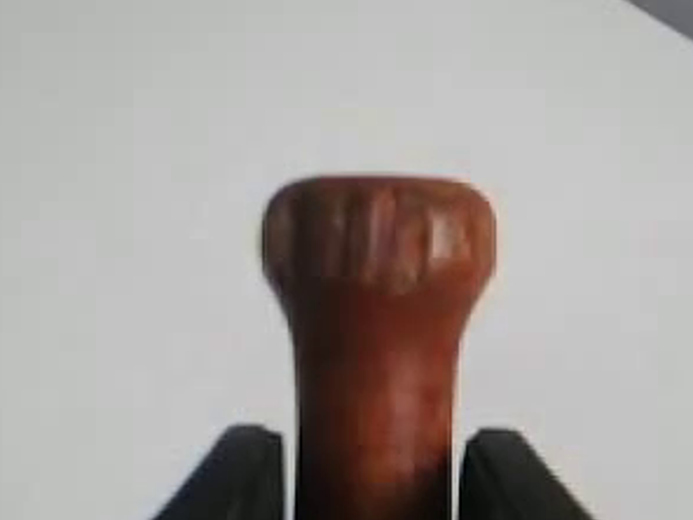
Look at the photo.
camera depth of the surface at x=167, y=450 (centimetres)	39
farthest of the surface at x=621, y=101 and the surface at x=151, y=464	surface at x=621, y=101
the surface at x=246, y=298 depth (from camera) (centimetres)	44
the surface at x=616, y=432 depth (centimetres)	41
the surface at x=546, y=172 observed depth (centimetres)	50
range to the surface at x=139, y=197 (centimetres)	47
